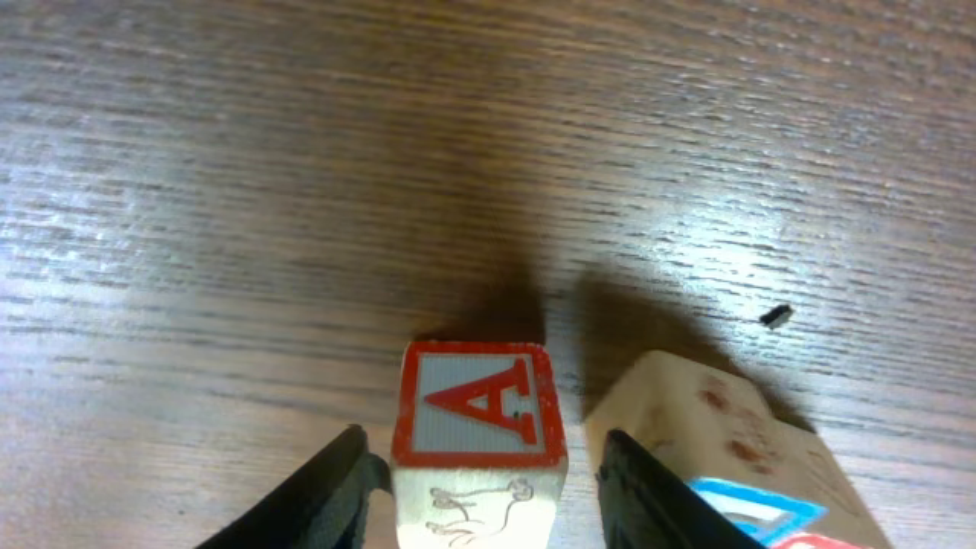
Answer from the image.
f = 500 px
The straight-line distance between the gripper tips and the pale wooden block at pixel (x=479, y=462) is 1.4 cm.
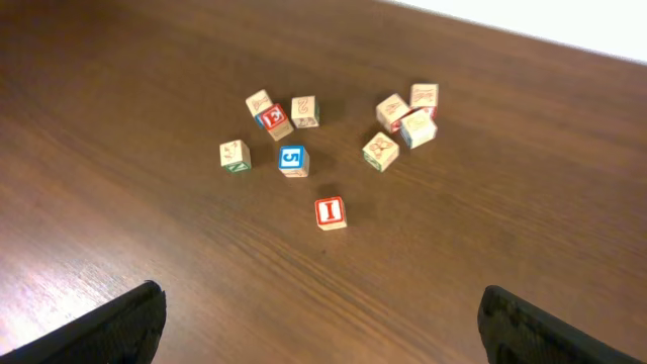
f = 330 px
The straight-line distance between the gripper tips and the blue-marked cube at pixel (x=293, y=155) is 31.5 cm.
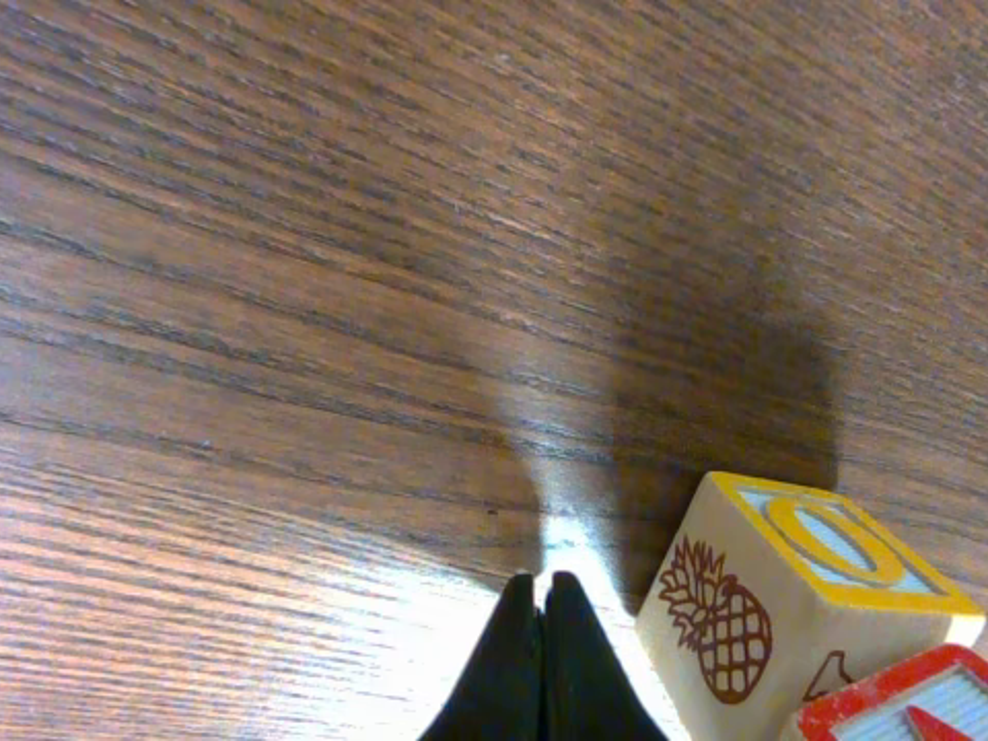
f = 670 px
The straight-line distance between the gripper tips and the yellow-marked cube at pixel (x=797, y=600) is 3.5 cm.
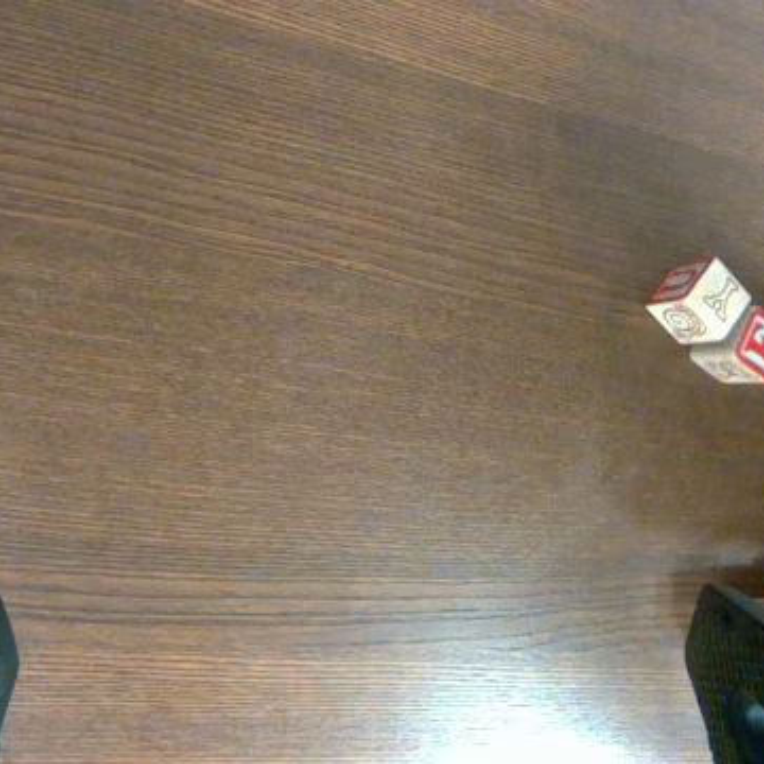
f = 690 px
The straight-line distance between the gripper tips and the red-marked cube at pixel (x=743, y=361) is 32.0 cm.
